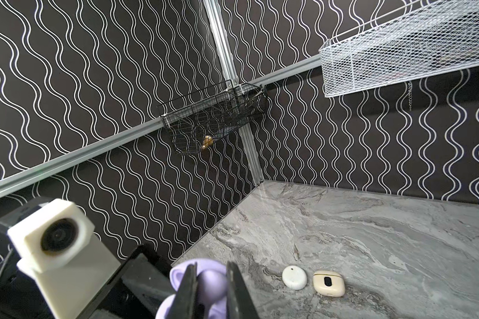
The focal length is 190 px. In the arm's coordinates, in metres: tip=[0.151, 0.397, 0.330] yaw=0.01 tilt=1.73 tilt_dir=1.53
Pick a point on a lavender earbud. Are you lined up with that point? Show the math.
Lavender earbud: at (212, 285)
Spot straight below the gripper: below the picture
Error right in the picture ≈ 0.004 m
Error up in the picture ≈ -0.014 m (as if seen from straight overhead; perspective puts the point's pixel above the landing spot)
Picture right, in the arm's axes = (cos(yaw), sin(yaw)) = (cos(0.01), sin(0.01)) = (1.000, 0.010)
Picture up, in the arm's axes = (-sin(yaw), cos(yaw)) = (-0.010, 1.000)
Move = error right · picture right + error up · picture up = 0.004 · (1.000, 0.010) + (-0.014) · (-0.010, 1.000) = (0.004, -0.014) m
Goal = tip + move = (0.151, 0.397) + (0.004, -0.014) = (0.155, 0.383) m
Distance to move = √(0.004² + (-0.014)²) = 0.015 m
Lined up (within 0.02 m)? 0.015 < 0.02, so yes
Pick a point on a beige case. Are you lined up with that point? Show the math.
Beige case: at (328, 283)
Spot straight below the gripper: below the picture
Error right in the picture ≈ 0.139 m
Error up in the picture ≈ 0.211 m
Picture right, in the arm's axes = (cos(yaw), sin(yaw)) = (cos(0.01), sin(0.01)) = (1.000, 0.010)
Picture up, in the arm's axes = (-sin(yaw), cos(yaw)) = (-0.010, 1.000)
Move = error right · picture right + error up · picture up = 0.139 · (1.000, 0.010) + 0.211 · (-0.010, 1.000) = (0.137, 0.212) m
Goal = tip + move = (0.151, 0.397) + (0.137, 0.212) = (0.288, 0.609) m
Distance to move = √(0.137² + 0.212²) = 0.252 m
Lined up (within 0.02 m)? 0.252 ≥ 0.02, so no
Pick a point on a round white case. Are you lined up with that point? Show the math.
Round white case: at (294, 277)
Spot straight below the gripper: below the picture
Error right in the picture ≈ 0.086 m
Error up in the picture ≈ 0.244 m
Picture right, in the arm's axes = (cos(yaw), sin(yaw)) = (cos(0.01), sin(0.01)) = (1.000, 0.010)
Picture up, in the arm's axes = (-sin(yaw), cos(yaw)) = (-0.010, 1.000)
Move = error right · picture right + error up · picture up = 0.086 · (1.000, 0.010) + 0.244 · (-0.010, 1.000) = (0.084, 0.245) m
Goal = tip + move = (0.151, 0.397) + (0.084, 0.245) = (0.235, 0.642) m
Distance to move = √(0.084² + 0.245²) = 0.259 m
Lined up (within 0.02 m)? 0.259 ≥ 0.02, so no
